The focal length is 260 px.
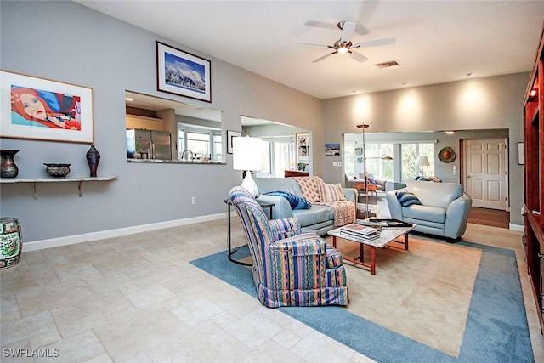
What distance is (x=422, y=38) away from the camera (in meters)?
3.97

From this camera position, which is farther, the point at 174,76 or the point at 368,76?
the point at 368,76

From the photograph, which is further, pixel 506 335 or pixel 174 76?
pixel 174 76

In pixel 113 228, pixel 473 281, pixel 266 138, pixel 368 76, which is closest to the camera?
pixel 473 281

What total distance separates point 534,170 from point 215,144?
8457 mm

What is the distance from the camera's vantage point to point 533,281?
2230mm

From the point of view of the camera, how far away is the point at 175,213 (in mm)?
4520

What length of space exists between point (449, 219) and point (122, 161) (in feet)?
15.6

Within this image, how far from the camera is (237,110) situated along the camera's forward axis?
5.44 m

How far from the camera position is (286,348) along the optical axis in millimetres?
1549

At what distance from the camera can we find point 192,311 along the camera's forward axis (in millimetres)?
1925

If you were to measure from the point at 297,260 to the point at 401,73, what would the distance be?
5.13 m

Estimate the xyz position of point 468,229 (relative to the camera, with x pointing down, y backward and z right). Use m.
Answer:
(0.84, -4.67, 3.48)

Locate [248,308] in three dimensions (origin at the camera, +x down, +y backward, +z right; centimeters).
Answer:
(95, -199, -18)

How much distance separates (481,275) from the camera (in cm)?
265

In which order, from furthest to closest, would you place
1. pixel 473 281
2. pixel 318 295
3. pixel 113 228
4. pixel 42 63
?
pixel 113 228, pixel 42 63, pixel 473 281, pixel 318 295

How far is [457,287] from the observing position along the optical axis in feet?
7.75

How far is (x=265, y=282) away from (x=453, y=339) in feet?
4.15

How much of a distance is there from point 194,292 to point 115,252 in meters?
1.55

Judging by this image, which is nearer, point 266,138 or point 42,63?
point 42,63

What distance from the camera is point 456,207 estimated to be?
12.3 feet

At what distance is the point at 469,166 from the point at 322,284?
7.73 m

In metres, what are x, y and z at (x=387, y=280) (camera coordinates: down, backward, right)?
(0.93, -2.50, 1.09)
